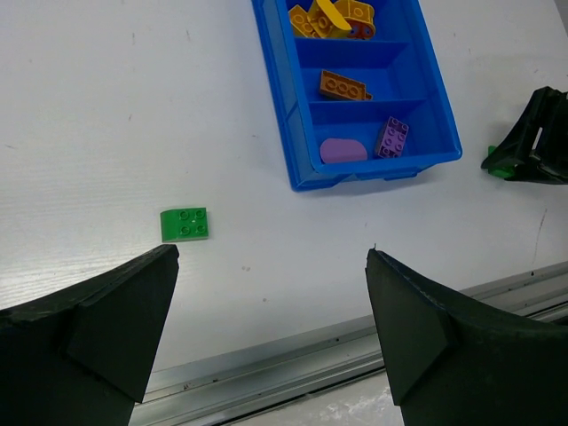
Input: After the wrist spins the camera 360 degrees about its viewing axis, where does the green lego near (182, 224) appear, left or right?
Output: left
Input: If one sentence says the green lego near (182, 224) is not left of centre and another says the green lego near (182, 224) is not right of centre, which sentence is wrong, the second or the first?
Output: the first
